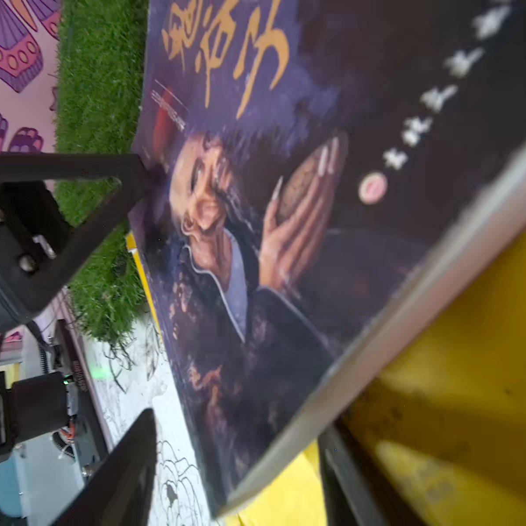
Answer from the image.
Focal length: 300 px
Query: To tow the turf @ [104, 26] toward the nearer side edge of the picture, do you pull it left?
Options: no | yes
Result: yes
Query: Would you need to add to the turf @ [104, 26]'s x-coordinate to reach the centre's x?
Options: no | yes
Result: yes
